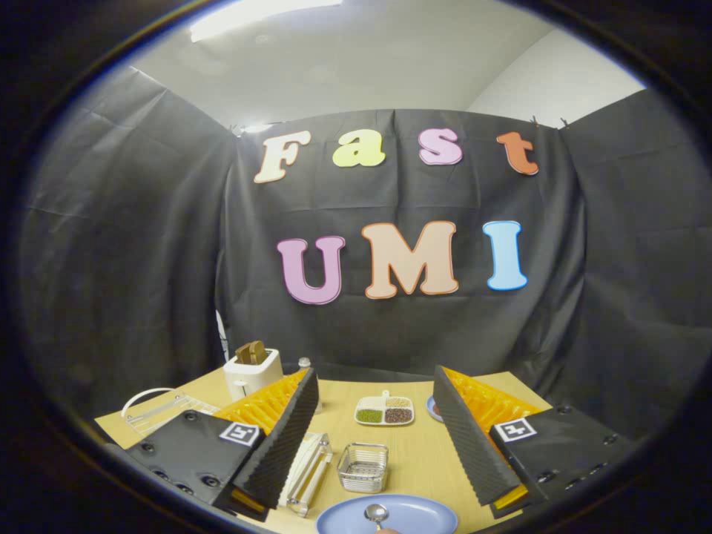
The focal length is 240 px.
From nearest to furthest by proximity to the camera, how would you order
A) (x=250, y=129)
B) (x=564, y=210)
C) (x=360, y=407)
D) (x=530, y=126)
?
1. (x=360, y=407)
2. (x=564, y=210)
3. (x=530, y=126)
4. (x=250, y=129)

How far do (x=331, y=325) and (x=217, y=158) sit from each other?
3.909 feet

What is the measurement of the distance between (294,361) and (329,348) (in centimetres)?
18.2

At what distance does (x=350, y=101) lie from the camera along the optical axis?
1756mm

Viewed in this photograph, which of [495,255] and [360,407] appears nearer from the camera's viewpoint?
[360,407]

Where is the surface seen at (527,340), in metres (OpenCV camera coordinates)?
(0.673, 0.328, 0.741)

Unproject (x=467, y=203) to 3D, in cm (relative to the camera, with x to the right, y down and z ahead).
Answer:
(44.8, -30.3, 88.4)

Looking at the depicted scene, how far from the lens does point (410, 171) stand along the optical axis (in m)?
0.949

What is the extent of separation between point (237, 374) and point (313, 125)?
131.1 cm

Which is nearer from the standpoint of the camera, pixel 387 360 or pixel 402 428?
pixel 402 428

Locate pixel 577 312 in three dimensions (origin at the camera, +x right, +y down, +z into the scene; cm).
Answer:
(92.8, 21.1, 68.5)

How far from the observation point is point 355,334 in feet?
2.969

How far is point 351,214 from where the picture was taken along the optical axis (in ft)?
3.163

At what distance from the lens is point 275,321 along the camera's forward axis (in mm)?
976

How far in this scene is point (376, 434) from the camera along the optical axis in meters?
0.442

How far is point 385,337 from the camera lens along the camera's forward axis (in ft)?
2.891

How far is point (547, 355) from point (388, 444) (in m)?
0.766

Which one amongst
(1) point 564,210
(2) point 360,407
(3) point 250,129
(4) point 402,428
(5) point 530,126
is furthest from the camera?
(3) point 250,129

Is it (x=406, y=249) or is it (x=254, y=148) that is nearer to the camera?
(x=406, y=249)

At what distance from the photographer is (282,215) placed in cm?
102.3

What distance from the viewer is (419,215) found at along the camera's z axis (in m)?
0.915

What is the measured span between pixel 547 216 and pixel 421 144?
68.2cm

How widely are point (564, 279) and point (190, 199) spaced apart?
1714 millimetres
